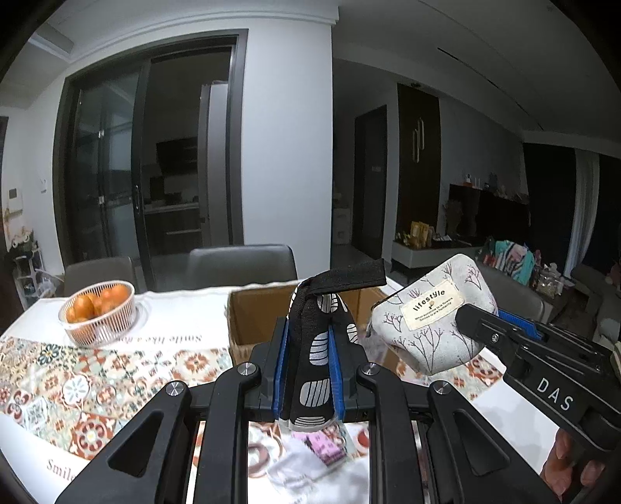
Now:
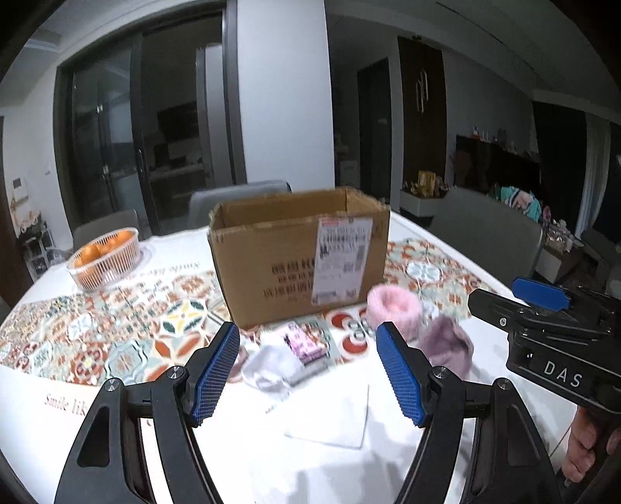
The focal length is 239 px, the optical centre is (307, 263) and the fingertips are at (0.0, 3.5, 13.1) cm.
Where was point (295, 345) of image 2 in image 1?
[317, 447]
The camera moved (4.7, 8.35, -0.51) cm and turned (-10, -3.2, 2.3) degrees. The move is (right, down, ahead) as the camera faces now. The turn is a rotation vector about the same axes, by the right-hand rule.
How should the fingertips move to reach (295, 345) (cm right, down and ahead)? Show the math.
In image 1: (317, 447)
Lens distortion: too large to triangulate
Depth by eye ≈ 26.4 cm
Right of the camera ≈ -1.4 cm
Down from the camera ≈ 9.4 cm
From the fingertips = (right, down, depth) − fingertips = (-1.4, 9.4, 26.4) − (0.0, 3.5, 13.1) = (-1.4, 5.9, 13.3) cm
Would closing now pinch that exact spot? no
